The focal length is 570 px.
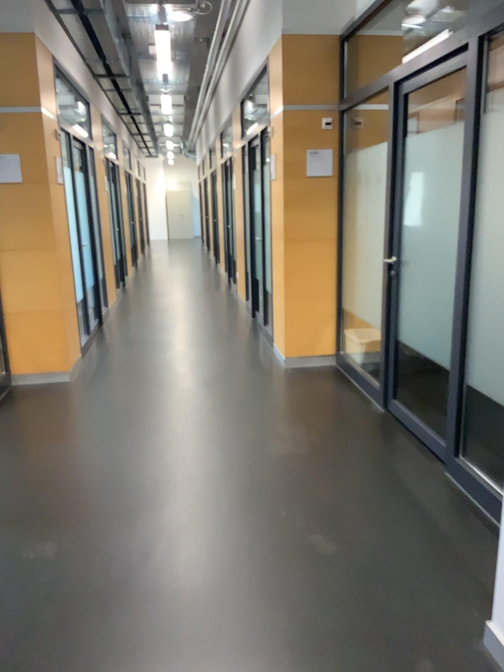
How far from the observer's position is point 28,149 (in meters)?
4.33

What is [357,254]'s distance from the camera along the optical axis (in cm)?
466

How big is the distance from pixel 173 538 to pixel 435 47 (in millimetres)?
2618

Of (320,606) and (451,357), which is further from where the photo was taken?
(451,357)

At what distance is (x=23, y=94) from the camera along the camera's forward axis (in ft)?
14.1

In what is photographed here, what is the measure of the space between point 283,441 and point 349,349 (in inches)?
70.3

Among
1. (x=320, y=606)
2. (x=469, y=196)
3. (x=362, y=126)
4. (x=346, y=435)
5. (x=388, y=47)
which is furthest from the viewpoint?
(x=362, y=126)

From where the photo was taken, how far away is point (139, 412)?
3904mm

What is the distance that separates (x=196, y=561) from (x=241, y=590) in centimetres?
25

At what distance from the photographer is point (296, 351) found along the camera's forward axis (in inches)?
195

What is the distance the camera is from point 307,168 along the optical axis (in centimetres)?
452

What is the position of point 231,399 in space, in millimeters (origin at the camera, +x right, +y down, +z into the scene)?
(-161, 475, 4137)

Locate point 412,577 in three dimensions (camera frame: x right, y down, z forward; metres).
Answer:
(0.60, 0.92, 2.14)

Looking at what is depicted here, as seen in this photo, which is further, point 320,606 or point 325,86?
point 325,86

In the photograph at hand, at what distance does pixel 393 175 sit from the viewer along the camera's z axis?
3.47 meters

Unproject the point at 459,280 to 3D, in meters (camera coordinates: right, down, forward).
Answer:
(0.97, -0.25, 2.67)

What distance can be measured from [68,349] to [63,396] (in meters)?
0.51

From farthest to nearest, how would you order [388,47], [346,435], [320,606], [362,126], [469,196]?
[362,126] > [388,47] > [346,435] > [469,196] > [320,606]

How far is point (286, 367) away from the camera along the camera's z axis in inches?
191

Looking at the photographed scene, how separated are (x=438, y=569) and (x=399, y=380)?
204 centimetres

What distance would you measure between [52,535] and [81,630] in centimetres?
64

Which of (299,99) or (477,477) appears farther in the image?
(299,99)

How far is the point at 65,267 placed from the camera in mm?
4633
